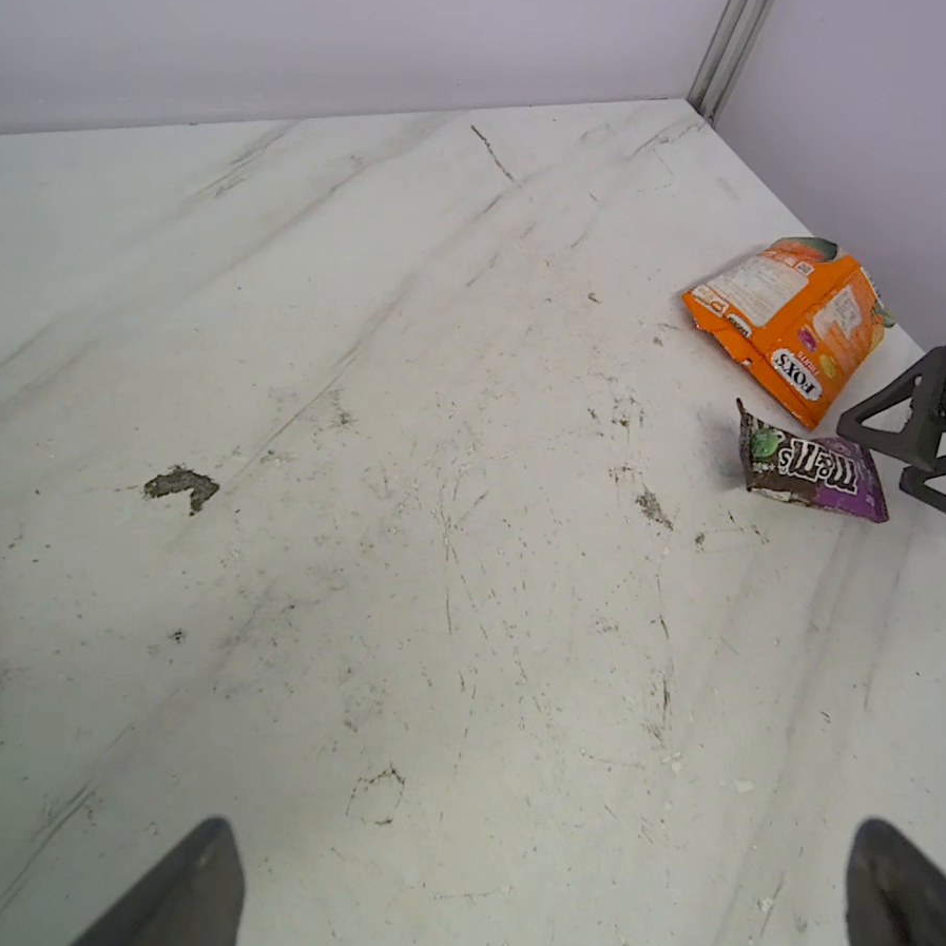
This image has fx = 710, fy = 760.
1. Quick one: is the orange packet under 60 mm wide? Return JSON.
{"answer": false}
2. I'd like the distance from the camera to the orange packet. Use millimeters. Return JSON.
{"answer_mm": 533}
